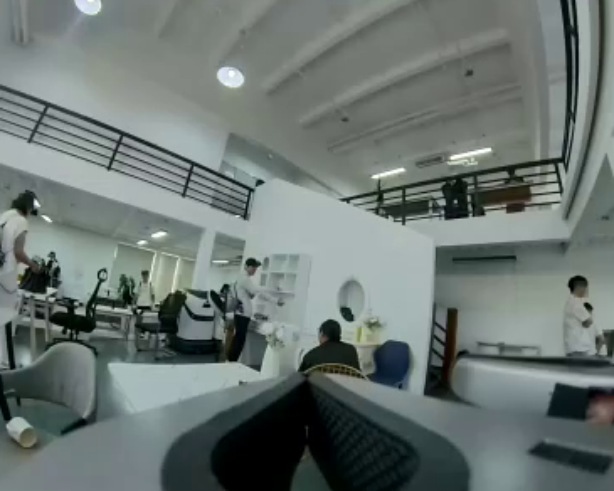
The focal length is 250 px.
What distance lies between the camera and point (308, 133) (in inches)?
280.62

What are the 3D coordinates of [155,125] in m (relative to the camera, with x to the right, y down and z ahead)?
(-3.004, -2.418, 4.334)

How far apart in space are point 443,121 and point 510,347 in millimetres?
5499

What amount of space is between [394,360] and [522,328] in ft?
9.719

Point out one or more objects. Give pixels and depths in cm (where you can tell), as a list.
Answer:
- seated person (330,352)
- grey chair (61,380)
- paper cup (21,432)
- white table (174,385): 85.0 cm

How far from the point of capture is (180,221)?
4.513 metres

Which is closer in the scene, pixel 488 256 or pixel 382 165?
pixel 488 256

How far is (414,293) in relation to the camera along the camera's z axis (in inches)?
109.25

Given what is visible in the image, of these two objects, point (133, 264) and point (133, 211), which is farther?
point (133, 264)

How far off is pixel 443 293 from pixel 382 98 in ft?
15.654

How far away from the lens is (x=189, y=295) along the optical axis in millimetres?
3752

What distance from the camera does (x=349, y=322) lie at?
3262 mm

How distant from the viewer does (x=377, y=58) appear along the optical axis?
4.697m

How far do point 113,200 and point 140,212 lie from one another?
61.0 cm

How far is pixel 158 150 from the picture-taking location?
431.7 cm

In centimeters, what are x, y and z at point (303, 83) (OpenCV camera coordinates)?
(-6.5, -401.7, 565.9)

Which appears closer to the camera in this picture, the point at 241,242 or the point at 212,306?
the point at 212,306

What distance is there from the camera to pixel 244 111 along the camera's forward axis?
574.6 cm
